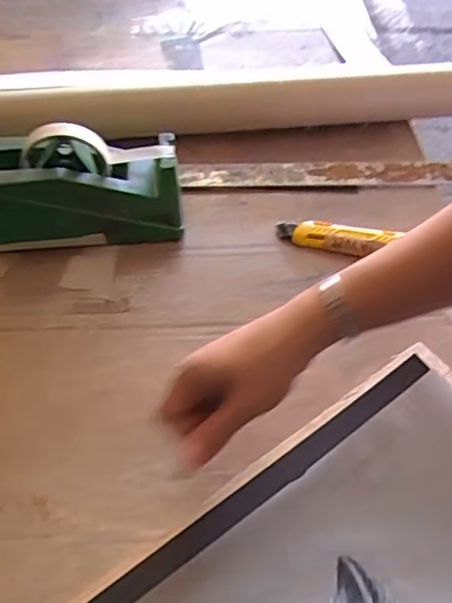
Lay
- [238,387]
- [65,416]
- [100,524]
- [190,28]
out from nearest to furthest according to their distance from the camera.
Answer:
[238,387]
[100,524]
[65,416]
[190,28]

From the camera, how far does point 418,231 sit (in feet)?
1.391

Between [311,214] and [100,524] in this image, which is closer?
[100,524]

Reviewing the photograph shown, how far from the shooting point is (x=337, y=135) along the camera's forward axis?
0.730 metres

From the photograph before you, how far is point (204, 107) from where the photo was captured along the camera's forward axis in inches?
27.66

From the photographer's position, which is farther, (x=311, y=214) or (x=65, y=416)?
(x=311, y=214)

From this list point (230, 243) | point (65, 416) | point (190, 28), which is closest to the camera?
point (65, 416)

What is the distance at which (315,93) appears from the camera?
709 millimetres

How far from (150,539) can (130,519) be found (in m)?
0.023

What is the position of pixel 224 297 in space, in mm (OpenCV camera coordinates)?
(-2, -4, 595)

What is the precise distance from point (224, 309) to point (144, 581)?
25.2 centimetres

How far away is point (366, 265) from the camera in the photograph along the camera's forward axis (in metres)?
0.421

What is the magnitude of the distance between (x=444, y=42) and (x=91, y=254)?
2.179 m

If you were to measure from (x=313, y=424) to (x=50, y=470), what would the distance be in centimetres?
22.1

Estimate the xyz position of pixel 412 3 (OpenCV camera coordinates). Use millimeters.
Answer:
(768, -1230, 2442)

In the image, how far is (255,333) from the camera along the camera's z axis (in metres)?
0.414

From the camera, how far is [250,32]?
879 mm

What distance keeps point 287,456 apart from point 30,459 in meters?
0.211

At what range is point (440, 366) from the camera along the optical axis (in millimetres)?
547

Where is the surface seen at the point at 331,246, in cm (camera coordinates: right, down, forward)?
(10.9, -5.7, 62.1)

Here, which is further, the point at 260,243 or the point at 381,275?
the point at 260,243

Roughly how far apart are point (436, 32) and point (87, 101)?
2.089m

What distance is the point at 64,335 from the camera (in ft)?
1.835
